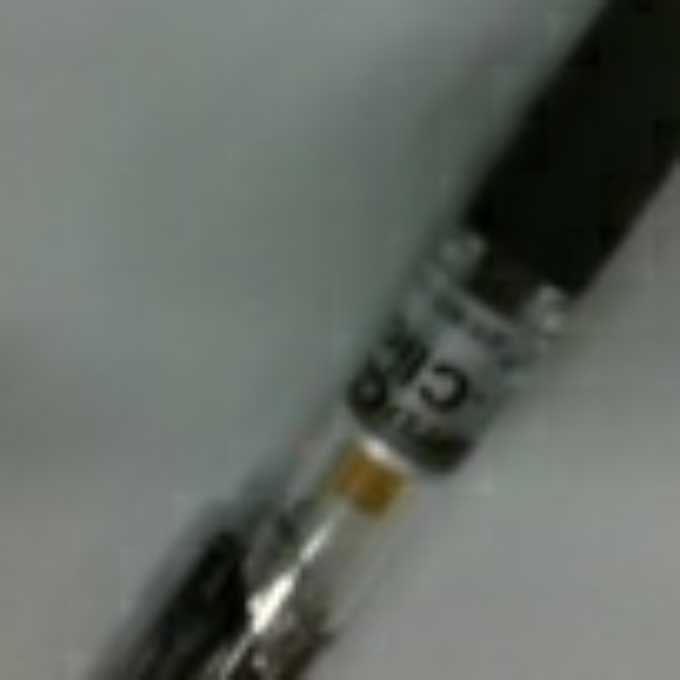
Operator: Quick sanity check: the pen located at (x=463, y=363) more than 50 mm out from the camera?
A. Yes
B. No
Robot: A.
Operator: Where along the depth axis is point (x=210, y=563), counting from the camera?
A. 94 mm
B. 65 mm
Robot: A.
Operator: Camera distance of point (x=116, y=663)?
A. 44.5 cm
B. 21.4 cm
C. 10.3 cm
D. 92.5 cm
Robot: C.
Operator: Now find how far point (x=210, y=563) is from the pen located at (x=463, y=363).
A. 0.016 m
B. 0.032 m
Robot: B.
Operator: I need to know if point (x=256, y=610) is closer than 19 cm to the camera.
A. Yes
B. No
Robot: A.
